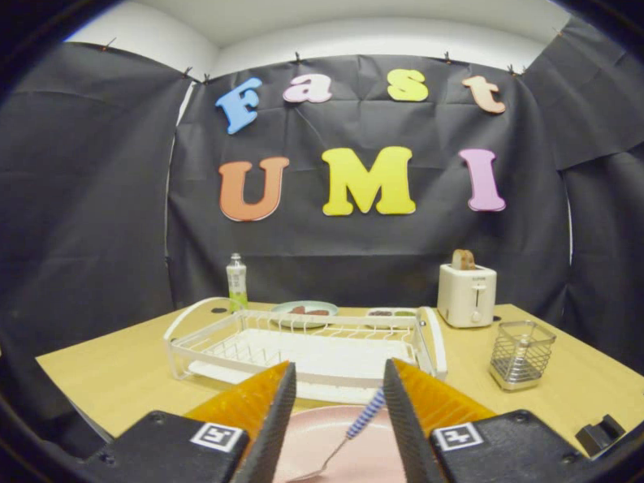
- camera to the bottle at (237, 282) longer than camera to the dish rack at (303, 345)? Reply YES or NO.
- YES
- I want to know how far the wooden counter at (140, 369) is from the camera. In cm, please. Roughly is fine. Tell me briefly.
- The depth of the wooden counter at (140, 369) is 32 centimeters.
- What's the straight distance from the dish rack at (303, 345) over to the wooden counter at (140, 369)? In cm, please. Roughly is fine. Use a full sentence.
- Taking depth into account, the dish rack at (303, 345) and the wooden counter at (140, 369) are 34 centimeters apart.
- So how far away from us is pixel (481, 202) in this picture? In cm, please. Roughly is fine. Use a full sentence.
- Relative to the camera, pixel (481, 202) sits at a depth of 85 centimeters.
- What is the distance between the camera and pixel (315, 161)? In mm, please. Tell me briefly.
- Pixel (315, 161) is at a depth of 994 millimeters.
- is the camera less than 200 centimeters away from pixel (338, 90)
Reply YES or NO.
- YES
